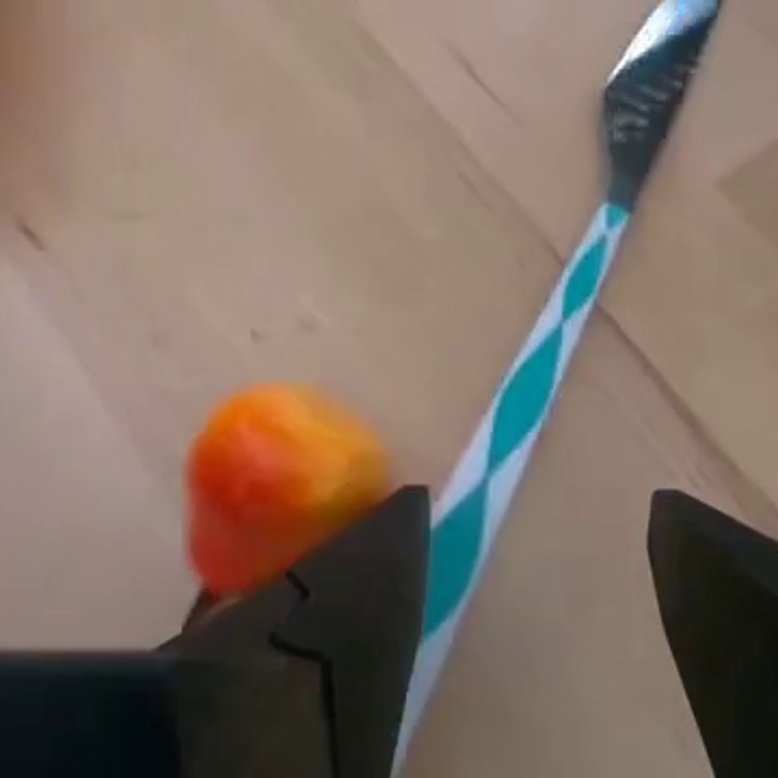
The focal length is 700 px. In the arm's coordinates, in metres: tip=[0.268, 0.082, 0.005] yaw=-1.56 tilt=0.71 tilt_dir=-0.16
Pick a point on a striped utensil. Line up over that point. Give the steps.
Striped utensil: at (526, 400)
Going straight down, the gripper lands at: (525, 534)
Offset right in the image: about 0.000 m
Offset up in the image: about 0.026 m
Image right, in the arm's axes = (cos(yaw), sin(yaw)) = (cos(-1.56), sin(-1.56)) = (0.011, -1.000)
Image up, in the arm's axes = (-sin(yaw), cos(yaw)) = (1.000, 0.011)
Move = offset right * image right + offset up * image up = 0.000 * (0.011, -1.000) + 0.026 * (1.000, 0.011) = (0.026, 0.000) m
Target = tip + move = (0.268, 0.082) + (0.026, 0.000) = (0.294, 0.082) m
Distance to move = sqrt(0.026^2 + 0.000^2) = 0.026 m
Lined up to begin with (within 0.02 m)? 0.026 >= 0.02, so no
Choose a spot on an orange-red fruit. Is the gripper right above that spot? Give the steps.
Orange-red fruit: at (269, 487)
Going straight down, the gripper lands at: (525, 534)
Offset right in the image: about -0.044 m
Offset up in the image: about 0.002 m
Image right, in the arm's axes = (cos(yaw), sin(yaw)) = (cos(-1.56), sin(-1.56)) = (0.011, -1.000)
Image up, in the arm's axes = (-sin(yaw), cos(yaw)) = (1.000, 0.011)
Move = offset right * image right + offset up * image up = -0.044 * (0.011, -1.000) + 0.002 * (1.000, 0.011) = (0.002, 0.044) m
Target = tip + move = (0.268, 0.082) + (0.002, 0.044) = (0.270, 0.126) m
Distance to move = sqrt(0.002^2 + 0.044^2) = 0.044 m
Lined up (within 0.02 m)? 0.044 >= 0.02, so no
